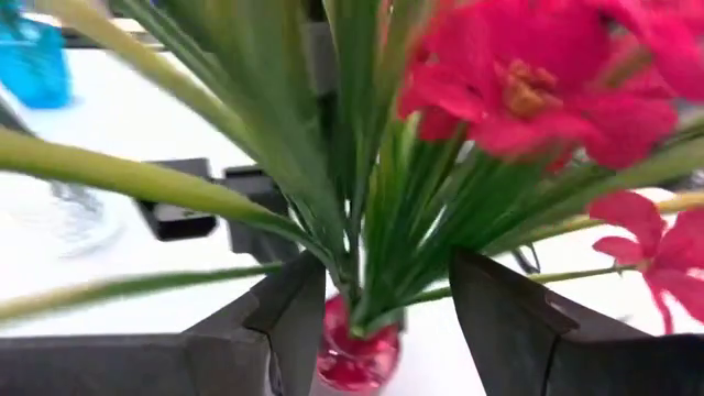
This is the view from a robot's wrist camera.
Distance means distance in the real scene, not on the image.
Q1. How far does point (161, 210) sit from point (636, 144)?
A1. 172 mm.

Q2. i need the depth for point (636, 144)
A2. 75 mm.

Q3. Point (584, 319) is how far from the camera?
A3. 63 mm.

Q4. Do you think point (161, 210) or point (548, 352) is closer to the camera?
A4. Point (548, 352).

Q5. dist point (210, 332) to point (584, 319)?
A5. 65 mm.

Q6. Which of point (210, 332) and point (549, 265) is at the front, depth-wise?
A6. Point (210, 332).

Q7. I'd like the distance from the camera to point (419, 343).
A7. 313 mm.

